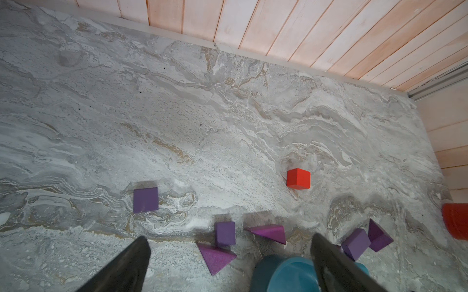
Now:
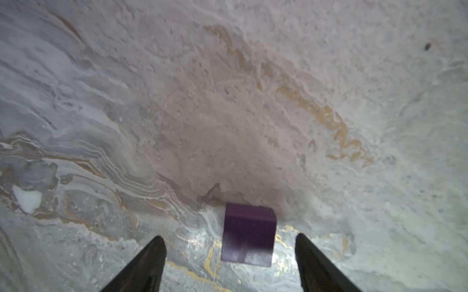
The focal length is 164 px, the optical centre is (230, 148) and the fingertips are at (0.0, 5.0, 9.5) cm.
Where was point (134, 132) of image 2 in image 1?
[83, 167]
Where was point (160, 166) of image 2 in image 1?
[98, 180]
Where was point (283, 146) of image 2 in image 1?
[159, 161]
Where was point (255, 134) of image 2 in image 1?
[146, 159]
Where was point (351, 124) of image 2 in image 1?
[183, 150]
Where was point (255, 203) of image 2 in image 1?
[150, 187]
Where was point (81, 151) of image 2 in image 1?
[47, 182]
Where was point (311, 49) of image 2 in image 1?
[163, 128]
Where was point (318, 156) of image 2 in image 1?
[173, 163]
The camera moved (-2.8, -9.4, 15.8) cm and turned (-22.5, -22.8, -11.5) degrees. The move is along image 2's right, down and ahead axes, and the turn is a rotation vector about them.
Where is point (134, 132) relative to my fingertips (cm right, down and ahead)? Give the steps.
Match in image 1: (83, 167)
Lens distortion: small
Without the rotation = (83, 167) rotated by (22.5, 22.8, 11.5) degrees = (174, 84)
Parallax in y = 84 − 132 = -48 px
Pixels from centre = 84 − 148 = -64 px
Depth = (focal length × move down − pixels from centre × move ahead) / parallax = (164 × (-9.4) − (-64) × 15.8) / (-48) = (-1541.6 − (-1011.2)) / (-48) = -530.4 / (-48) = 11.0 cm
Right of the camera = (x − centre x) × depth / focal length = (134 − 230) × 11.0 / 164 = -6.4 cm
Down from the camera = (y − centre y) × depth / focal length = (132 − 148) × 11.0 / 164 = -1.1 cm
Offset = (right, down, depth) − fingertips = (-6.4, -1.1, 11.0) − (0.0, 5.0, 9.5) = (-6.4, -6.1, 1.5) cm
Between the fingers? no
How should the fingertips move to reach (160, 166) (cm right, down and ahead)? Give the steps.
Match in image 1: (98, 180)
Lens distortion: small
Without the rotation = (98, 180) rotated by (22.5, 22.8, 11.5) degrees = (184, 98)
Parallax in y = 98 − 166 = -68 px
Pixels from centre = 98 − 148 = -50 px
Depth = (focal length × move down − pixels from centre × move ahead) / parallax = (164 × (-9.4) − (-50) × 15.8) / (-68) = (-1541.6 − (-790)) / (-68) = -751.6 / (-68) = 11.1 cm
Right of the camera = (x − centre x) × depth / focal length = (160 − 230) × 11.1 / 164 = -4.7 cm
Down from the camera = (y − centre y) × depth / focal length = (166 − 148) × 11.1 / 164 = 1.2 cm
Offset = (right, down, depth) − fingertips = (-4.7, 1.2, 11.1) − (0.0, 5.0, 9.5) = (-4.7, -3.8, 1.6) cm
Between the fingers? no
